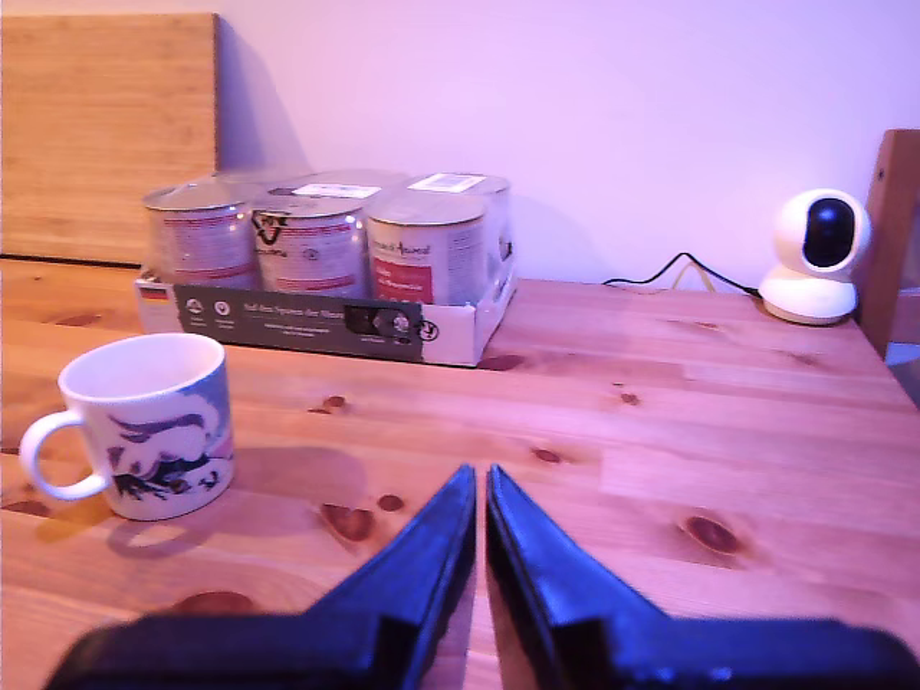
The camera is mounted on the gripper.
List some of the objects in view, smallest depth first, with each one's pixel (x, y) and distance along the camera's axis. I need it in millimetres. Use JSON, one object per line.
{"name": "white mug", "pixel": [153, 411], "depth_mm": 346}
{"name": "wooden board", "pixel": [719, 454], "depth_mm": 438}
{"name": "tin can", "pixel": [424, 246], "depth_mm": 512}
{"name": "tin can", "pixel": [304, 245], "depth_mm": 541}
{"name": "cardboard tray", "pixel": [368, 328], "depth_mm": 560}
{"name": "tin can", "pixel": [200, 229], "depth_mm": 560}
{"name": "wooden board", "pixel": [891, 203], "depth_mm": 612}
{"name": "tin can", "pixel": [495, 190], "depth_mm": 613}
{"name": "white security camera", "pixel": [821, 235], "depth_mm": 630}
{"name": "wooden board", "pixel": [101, 112], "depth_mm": 772}

